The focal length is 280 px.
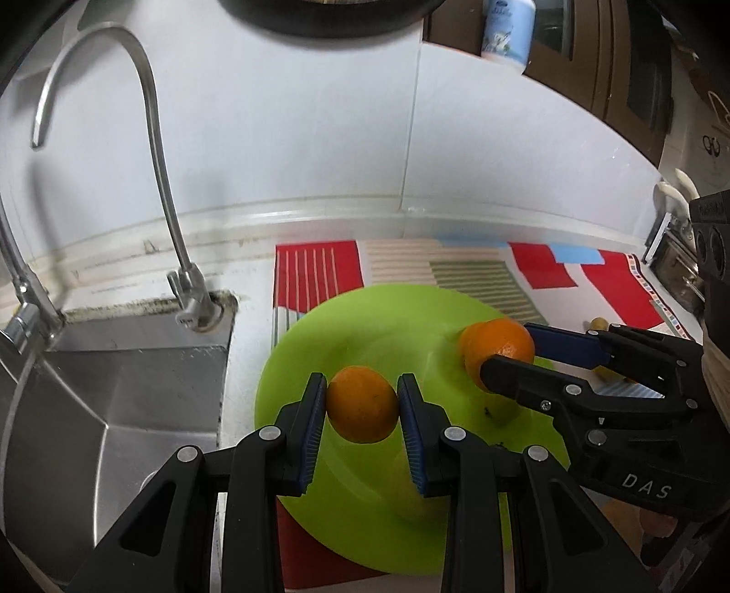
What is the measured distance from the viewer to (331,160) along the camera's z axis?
0.26 m

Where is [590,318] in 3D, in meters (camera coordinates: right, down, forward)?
(0.289, 0.010, 0.267)

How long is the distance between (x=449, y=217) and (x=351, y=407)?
0.945ft

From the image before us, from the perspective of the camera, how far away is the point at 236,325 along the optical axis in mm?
232

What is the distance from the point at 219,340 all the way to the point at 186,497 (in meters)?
0.21

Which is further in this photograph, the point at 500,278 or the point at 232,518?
the point at 500,278

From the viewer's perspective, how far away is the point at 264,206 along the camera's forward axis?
0.28 meters

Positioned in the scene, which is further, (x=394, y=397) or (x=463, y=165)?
(x=463, y=165)

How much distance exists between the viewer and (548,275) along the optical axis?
317mm

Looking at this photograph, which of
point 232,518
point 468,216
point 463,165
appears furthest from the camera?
point 468,216

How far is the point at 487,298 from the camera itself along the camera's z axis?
27.3cm

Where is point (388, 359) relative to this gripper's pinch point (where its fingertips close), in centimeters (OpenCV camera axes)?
(2.0, 0.2, 7.4)

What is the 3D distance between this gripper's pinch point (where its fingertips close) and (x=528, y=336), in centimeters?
9.6

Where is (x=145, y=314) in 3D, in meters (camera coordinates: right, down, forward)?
(-0.240, 0.006, 0.244)

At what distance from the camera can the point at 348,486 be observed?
0.13 m

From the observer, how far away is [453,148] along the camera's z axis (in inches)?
10.58

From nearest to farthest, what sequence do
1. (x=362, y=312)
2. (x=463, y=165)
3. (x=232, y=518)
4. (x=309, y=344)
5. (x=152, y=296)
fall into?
(x=232, y=518) < (x=309, y=344) < (x=362, y=312) < (x=152, y=296) < (x=463, y=165)

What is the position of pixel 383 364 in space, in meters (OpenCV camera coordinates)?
(0.016, 0.040, 0.202)

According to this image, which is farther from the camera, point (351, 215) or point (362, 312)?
point (351, 215)

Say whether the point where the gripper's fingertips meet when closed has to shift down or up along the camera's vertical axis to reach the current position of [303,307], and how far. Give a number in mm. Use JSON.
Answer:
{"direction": "up", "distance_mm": 37}

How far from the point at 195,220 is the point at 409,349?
267 mm

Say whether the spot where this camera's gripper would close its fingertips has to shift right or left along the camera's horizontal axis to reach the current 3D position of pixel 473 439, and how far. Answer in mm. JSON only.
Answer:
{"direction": "right", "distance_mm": 33}

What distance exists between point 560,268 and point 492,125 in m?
0.22

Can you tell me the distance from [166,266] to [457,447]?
0.35 metres

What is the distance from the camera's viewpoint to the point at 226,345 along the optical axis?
0.764 ft

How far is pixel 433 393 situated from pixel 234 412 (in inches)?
5.54

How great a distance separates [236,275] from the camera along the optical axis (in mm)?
280
